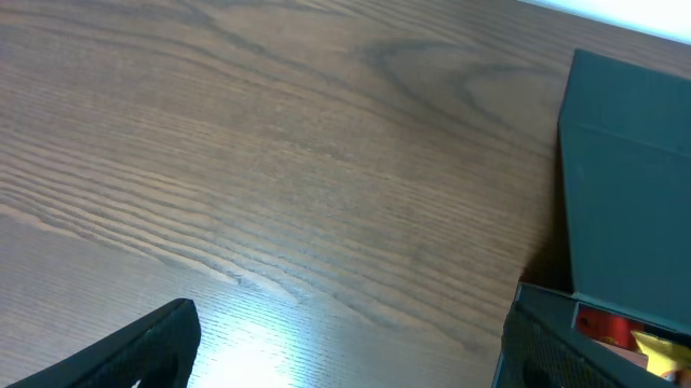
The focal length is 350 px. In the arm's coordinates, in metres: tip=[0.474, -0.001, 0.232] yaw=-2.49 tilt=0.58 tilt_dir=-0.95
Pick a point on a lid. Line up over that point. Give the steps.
Lid: at (624, 118)
Going straight down, the gripper lands at: (341, 260)
Offset right in the image ~ 0.280 m
Offset up in the image ~ 0.143 m
Image right, in the arm's axes = (cos(yaw), sin(yaw)) = (cos(-2.49), sin(-2.49)) = (-0.795, -0.606)
Image up, in the arm's axes = (-sin(yaw), cos(yaw)) = (0.606, -0.795)
Move = offset right * image right + offset up * image up = 0.280 * (-0.795, -0.606) + 0.143 * (0.606, -0.795) = (-0.136, -0.283) m
Target = tip + move = (0.474, -0.001) + (-0.136, -0.283) = (0.338, -0.284) m
Distance to move = sqrt((-0.136)**2 + (-0.283)**2) = 0.314 m
Lined up already (within 0.02 m)? 0.314 >= 0.02, so no
